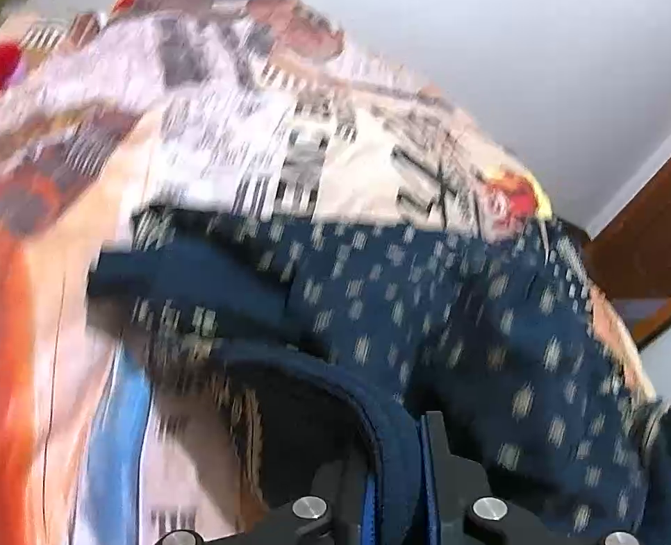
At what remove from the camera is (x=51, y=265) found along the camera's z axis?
25.6cm

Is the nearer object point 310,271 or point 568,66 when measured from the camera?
point 310,271

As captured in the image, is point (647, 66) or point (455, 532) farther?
point (647, 66)

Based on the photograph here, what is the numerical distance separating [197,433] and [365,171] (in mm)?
299

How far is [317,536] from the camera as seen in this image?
68 millimetres

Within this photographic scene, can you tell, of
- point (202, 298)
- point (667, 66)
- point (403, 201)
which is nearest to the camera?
point (202, 298)

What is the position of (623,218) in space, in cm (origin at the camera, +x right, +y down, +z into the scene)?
(160.0, -35.1, 200.0)

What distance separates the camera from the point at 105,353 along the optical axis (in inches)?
10.52

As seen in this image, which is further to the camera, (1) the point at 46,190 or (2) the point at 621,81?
(2) the point at 621,81

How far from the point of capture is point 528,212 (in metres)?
0.596

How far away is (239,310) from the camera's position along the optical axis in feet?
0.889

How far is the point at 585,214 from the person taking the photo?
7.156 feet

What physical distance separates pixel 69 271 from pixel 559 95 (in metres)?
1.965

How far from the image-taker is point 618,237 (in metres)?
2.006

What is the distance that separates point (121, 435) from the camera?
0.230m

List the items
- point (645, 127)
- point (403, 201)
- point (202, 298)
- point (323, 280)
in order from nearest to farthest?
point (202, 298) < point (323, 280) < point (403, 201) < point (645, 127)

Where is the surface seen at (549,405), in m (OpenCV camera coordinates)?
(0.096, 0.060, 0.170)

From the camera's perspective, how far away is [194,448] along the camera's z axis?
23.5cm

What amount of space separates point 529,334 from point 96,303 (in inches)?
11.22

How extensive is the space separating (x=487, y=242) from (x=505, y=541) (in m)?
0.366

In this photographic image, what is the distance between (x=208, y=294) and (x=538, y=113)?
1886 mm

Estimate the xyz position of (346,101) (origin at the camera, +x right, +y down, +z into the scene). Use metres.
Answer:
(0.009, -0.223, 0.522)

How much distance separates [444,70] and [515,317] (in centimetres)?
161.4
